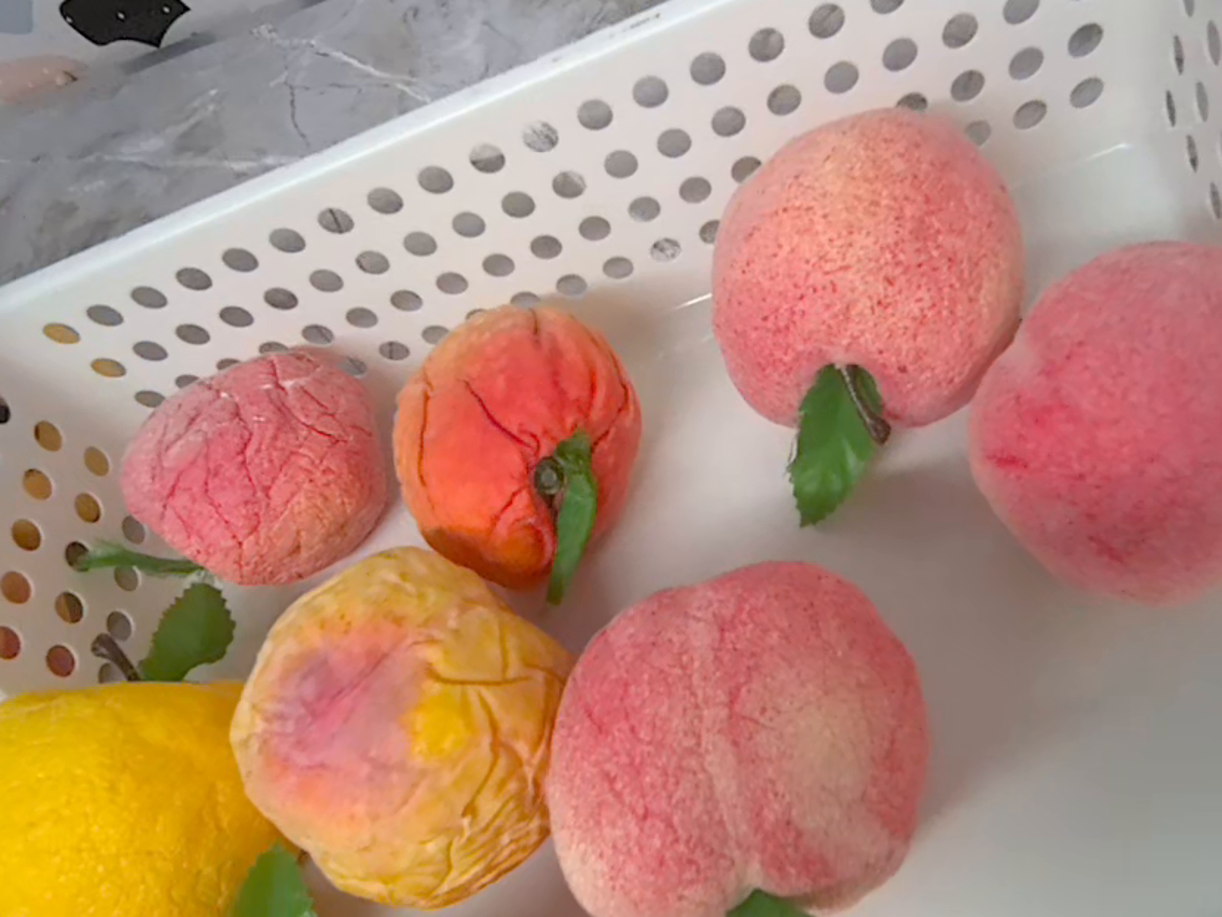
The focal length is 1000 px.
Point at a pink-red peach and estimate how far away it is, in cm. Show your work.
Pixel: (737, 778)
Opposite edges: (547, 783), (926, 713)
Apparent size = √((926 − 547)² + (783 − 713)²) = 385 px
True size ≈ 7.1 cm
Depth = focal length × true size / apparent size = 1000 × 7.1 / 385 = 18.4 cm
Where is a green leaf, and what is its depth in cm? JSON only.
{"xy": [844, 427], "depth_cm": 21.8}
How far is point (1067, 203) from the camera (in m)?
0.271
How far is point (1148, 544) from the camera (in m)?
0.176
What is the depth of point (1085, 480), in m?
0.176
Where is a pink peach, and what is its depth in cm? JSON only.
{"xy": [1160, 415], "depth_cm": 16.9}
